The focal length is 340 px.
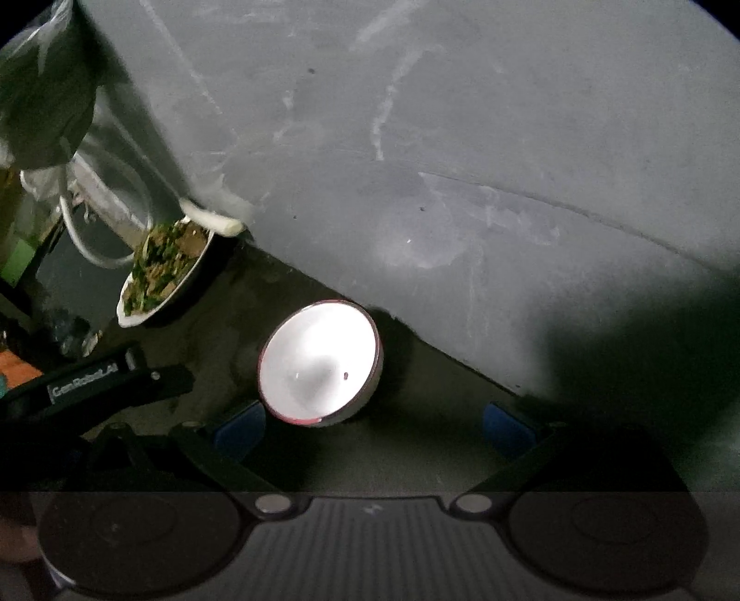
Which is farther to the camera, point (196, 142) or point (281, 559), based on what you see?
point (196, 142)

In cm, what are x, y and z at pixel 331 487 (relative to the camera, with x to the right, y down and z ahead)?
(-2.9, 10.8, 20.3)

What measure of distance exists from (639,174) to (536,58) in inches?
1.26

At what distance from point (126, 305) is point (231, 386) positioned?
234 mm

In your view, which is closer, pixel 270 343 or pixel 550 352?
pixel 550 352

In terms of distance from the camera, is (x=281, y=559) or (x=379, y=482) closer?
(x=281, y=559)

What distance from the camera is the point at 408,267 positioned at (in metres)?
0.171

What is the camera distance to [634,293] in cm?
7.7

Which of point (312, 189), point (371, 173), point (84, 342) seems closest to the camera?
point (371, 173)

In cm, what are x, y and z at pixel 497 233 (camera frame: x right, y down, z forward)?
(4.0, -2.8, 10.4)

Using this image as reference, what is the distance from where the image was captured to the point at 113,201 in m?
0.563

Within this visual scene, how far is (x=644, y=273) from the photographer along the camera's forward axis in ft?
0.228

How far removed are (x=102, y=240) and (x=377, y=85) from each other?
1.116 m

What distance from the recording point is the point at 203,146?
221 mm

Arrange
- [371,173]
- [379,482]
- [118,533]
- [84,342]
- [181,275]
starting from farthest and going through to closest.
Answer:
[84,342], [181,275], [379,482], [371,173], [118,533]

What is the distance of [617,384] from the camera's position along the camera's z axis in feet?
0.379

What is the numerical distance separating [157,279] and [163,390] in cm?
27.2

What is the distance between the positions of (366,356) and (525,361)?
0.342 feet

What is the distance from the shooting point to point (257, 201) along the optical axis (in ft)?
0.816

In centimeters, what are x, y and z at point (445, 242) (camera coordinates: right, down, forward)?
(2.7, -3.0, 12.9)

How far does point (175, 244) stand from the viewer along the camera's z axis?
0.368m

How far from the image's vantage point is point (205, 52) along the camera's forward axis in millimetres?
108

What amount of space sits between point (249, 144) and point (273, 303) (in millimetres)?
174
